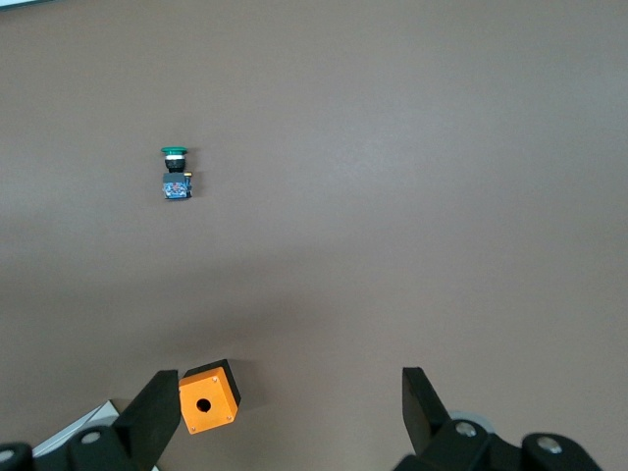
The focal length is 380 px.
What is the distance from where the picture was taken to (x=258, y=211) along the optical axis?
0.605m

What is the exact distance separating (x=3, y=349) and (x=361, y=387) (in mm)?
598

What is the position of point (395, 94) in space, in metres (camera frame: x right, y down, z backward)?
(0.123, -0.221, -0.587)

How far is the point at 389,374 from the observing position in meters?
0.635

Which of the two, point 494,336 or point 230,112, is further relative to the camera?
point 494,336

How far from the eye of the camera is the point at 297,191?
60.2 cm

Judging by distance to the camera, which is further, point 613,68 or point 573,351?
point 573,351

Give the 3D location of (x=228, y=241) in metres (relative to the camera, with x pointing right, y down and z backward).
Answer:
(-0.142, 0.008, -0.610)

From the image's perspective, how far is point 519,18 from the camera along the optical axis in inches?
22.65

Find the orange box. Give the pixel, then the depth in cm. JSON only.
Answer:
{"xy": [208, 397], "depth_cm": 57.2}

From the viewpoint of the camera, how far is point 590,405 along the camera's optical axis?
2.107 ft

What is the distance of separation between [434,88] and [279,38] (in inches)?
9.87

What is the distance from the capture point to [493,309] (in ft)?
2.049

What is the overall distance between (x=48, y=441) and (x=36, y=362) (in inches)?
5.16

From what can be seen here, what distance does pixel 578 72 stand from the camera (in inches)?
23.00

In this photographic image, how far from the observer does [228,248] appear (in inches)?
24.05

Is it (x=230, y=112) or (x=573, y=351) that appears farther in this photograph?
(x=573, y=351)

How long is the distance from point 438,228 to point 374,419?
34.1cm
